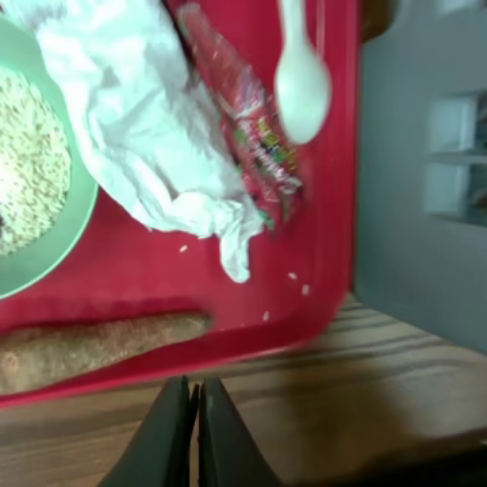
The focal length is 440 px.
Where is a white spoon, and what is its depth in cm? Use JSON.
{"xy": [302, 81], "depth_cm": 24.1}
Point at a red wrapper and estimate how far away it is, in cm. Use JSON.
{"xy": [245, 114], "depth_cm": 23.1}
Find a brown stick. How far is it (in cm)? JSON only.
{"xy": [91, 351], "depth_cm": 22.1}
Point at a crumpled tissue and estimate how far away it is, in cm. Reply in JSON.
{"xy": [145, 123], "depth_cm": 19.7}
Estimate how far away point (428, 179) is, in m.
0.226
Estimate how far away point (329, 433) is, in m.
0.314
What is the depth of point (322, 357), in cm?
29.7
